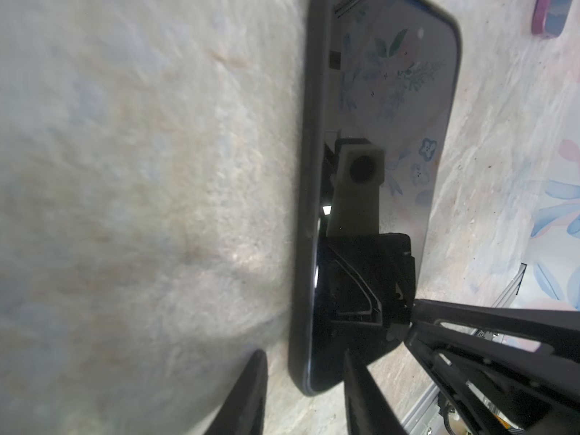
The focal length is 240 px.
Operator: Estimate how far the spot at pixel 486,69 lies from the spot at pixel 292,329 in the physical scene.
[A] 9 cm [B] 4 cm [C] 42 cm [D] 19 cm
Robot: [D]
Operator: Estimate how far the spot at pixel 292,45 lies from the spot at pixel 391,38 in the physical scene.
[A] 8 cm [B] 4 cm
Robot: [B]
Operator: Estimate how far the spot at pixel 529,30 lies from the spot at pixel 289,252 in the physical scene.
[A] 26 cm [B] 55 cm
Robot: [A]
